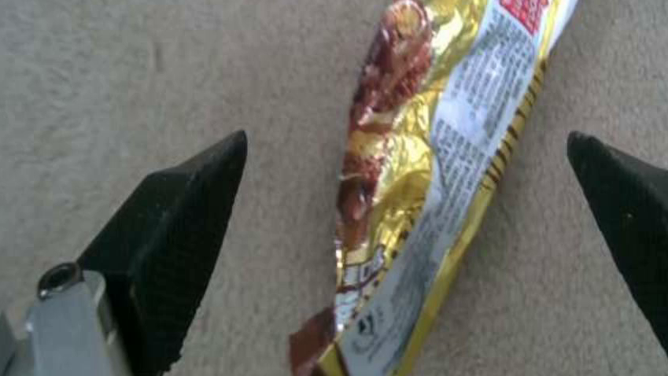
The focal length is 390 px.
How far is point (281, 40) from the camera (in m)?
0.19
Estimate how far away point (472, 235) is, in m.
0.15
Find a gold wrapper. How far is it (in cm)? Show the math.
Pixel: (437, 113)
Edges: (350, 107), (502, 173)
Size in pixels = √((502 − 350)² + (173 − 107)²) = 166 px
Physical size ≈ 6.5 cm
Depth = focal length × physical size / size in pixels = 390 × 6.5 / 166 = 15.3 cm
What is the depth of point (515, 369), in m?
0.15
